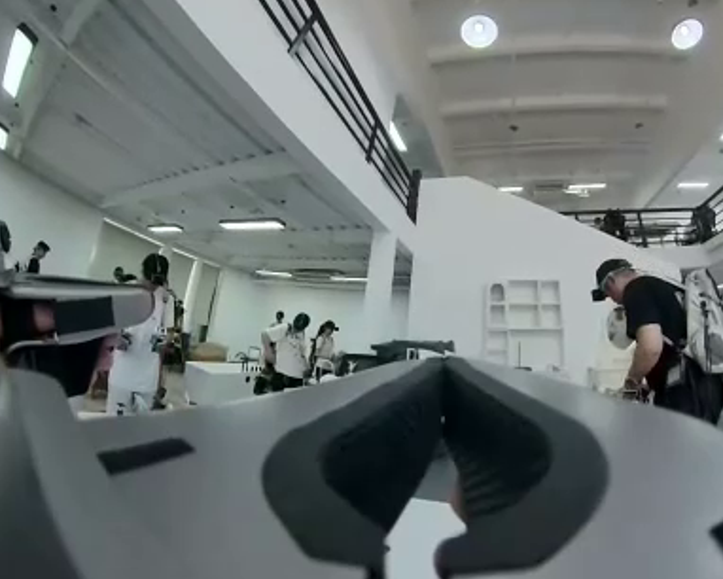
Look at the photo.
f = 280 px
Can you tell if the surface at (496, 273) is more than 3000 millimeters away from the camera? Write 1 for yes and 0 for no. 1
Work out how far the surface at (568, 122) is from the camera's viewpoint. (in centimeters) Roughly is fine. Maybe 491 centimeters.
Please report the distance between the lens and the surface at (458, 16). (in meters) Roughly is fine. The camera is 3.43 meters from the surface at (458, 16).
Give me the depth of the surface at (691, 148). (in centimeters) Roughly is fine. Looks like 310 centimeters.
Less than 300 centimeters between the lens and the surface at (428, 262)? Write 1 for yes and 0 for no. 0
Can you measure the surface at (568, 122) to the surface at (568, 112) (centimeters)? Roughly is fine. About 35 centimeters apart.
